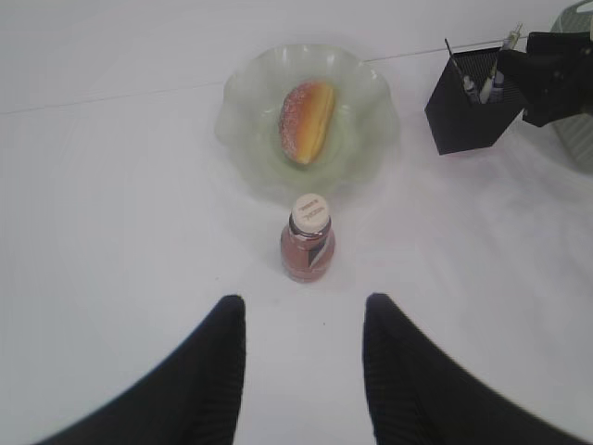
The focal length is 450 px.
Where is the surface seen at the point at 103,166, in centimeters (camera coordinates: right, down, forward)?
(-24.5, -5.2, 57.8)

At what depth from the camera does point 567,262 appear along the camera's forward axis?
21.02 inches

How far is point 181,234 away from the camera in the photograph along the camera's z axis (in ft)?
1.79

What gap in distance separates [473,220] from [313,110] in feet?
0.77

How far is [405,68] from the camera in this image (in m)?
0.64

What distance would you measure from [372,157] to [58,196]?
1.260 ft

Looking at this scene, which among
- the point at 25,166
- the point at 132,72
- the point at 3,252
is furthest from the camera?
the point at 132,72

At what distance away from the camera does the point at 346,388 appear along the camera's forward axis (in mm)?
482

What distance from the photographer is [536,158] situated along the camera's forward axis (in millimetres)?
585

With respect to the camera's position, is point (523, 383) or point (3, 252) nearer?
point (523, 383)

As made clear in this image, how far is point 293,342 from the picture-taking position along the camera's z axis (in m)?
0.50

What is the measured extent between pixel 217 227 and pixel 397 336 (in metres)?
0.47

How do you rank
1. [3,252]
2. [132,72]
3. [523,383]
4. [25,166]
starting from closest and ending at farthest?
[523,383] → [3,252] → [25,166] → [132,72]

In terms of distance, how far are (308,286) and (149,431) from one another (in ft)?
1.52

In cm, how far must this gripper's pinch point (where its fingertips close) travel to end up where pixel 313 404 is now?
39.6

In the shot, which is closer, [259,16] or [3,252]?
[3,252]

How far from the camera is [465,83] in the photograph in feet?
1.62

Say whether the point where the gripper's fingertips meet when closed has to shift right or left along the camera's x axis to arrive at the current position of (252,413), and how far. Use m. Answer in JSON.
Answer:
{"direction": "left", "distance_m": 0.049}

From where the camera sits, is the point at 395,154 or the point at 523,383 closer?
the point at 523,383

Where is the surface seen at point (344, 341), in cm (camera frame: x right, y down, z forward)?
(5.1, 14.7, 50.0)

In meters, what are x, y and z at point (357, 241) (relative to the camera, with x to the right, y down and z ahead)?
(0.071, 0.041, 0.543)

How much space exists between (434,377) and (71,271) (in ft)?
1.74

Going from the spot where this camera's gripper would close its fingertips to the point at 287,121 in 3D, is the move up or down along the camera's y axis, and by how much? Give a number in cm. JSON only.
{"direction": "up", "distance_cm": 13.3}

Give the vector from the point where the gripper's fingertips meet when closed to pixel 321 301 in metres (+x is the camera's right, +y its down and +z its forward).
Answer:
(0.024, 0.075, 0.395)

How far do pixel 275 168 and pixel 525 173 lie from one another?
31.4 cm

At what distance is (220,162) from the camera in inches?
22.86

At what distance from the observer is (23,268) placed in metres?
0.53
